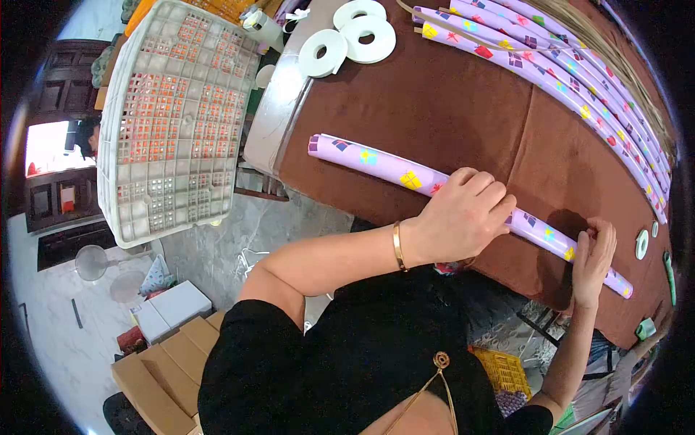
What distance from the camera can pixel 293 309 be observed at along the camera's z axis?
250 mm

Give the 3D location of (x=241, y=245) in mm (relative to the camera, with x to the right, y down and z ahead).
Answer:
(-727, 201, 1393)

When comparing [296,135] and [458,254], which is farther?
[296,135]

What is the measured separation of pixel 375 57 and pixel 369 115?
0.292 feet

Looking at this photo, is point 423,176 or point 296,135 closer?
point 423,176

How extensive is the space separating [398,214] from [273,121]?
0.770ft

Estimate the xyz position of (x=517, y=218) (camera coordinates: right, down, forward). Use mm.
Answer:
(204, 2, 208)

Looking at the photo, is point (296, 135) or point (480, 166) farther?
point (296, 135)

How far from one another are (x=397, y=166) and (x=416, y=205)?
0.191 feet

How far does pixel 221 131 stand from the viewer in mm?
572

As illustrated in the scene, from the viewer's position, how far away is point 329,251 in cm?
26.4

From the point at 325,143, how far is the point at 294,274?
0.170 m

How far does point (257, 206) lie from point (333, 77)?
1145mm

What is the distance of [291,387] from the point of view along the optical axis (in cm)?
28.3

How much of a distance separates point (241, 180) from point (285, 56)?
3.747 feet

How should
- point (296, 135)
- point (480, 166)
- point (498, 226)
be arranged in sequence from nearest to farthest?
point (498, 226), point (480, 166), point (296, 135)

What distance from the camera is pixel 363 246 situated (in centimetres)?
25.4

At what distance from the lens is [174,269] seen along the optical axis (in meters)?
1.862

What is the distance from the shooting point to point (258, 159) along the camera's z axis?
332mm

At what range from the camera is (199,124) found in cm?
48.3

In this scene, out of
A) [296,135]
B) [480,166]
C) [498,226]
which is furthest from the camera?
[296,135]

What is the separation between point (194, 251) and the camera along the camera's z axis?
167.5 centimetres

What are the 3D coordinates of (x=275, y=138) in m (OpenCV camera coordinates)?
(-0.110, -0.121, 0.316)
